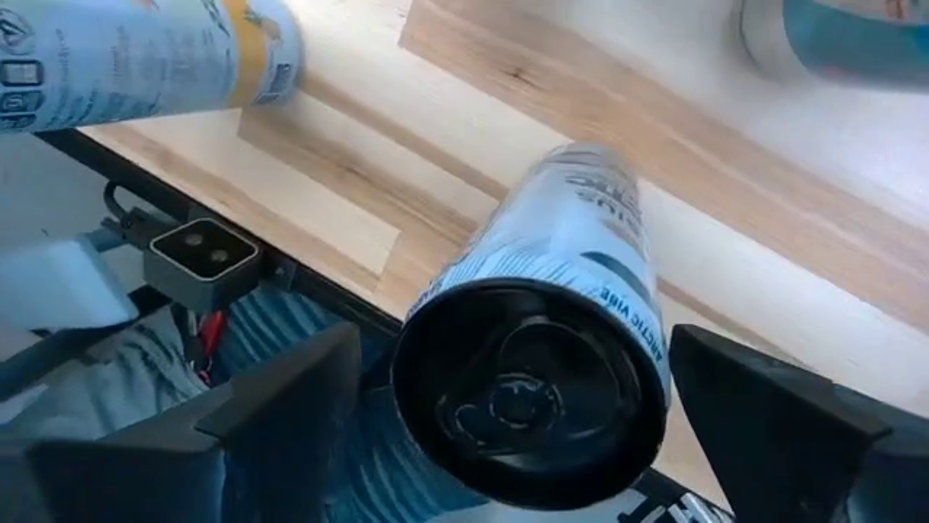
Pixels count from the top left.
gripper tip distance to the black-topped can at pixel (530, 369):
17 mm.
